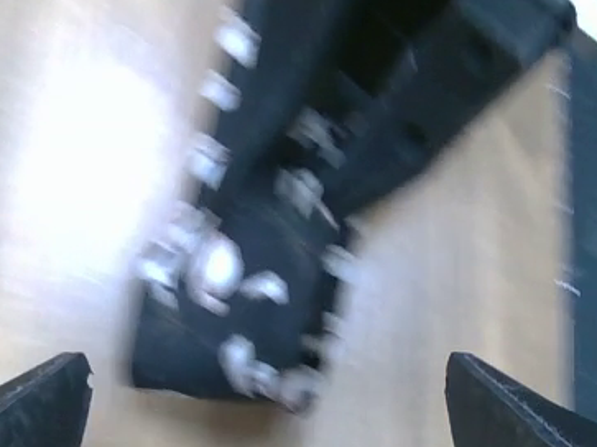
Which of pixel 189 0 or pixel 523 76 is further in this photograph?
pixel 189 0

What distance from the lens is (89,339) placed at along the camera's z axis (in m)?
0.22

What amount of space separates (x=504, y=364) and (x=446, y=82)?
13.5cm

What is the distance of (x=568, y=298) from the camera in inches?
10.24

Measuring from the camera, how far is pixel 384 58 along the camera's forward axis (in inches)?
7.99

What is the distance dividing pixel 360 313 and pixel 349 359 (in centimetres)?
1.8

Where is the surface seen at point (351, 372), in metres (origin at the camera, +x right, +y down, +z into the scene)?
(0.019, 0.055, 0.233)

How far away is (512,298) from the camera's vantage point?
256 mm

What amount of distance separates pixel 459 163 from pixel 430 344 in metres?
0.08

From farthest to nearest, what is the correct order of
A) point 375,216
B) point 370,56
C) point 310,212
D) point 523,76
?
point 375,216, point 370,56, point 310,212, point 523,76

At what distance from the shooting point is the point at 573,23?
0.454ft

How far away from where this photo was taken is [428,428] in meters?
0.23

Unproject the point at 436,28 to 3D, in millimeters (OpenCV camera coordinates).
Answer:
(30, -42, 144)

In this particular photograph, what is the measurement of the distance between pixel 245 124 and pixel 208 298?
51 mm

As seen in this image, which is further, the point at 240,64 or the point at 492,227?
the point at 492,227

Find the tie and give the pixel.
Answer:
[245,271]

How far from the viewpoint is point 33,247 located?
228 mm

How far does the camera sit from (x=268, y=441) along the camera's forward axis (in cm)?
22.0
